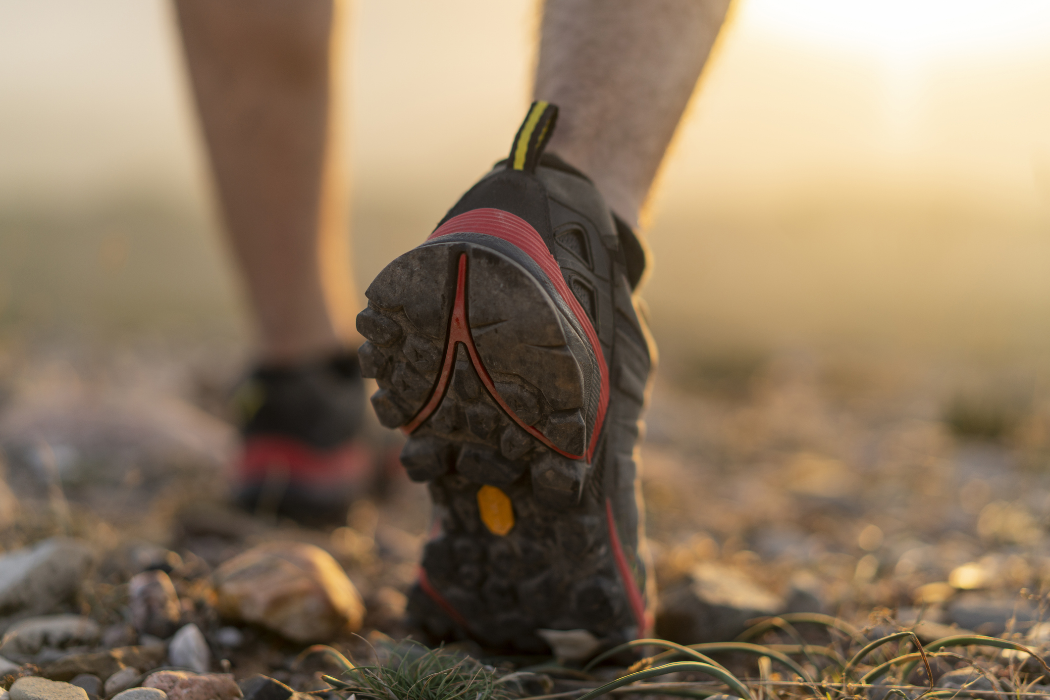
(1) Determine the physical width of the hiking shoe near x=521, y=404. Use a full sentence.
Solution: The true width of the hiking shoe near x=521, y=404 is 11.9 cm.
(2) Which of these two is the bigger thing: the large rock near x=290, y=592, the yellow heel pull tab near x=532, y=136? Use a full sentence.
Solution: Of the large rock near x=290, y=592 and the yellow heel pull tab near x=532, y=136, the bigger one in real life is the large rock.
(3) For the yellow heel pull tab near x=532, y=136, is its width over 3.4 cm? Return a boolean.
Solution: false
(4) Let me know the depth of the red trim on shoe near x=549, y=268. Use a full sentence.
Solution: The range from the camera to the red trim on shoe near x=549, y=268 is 40.1 cm.
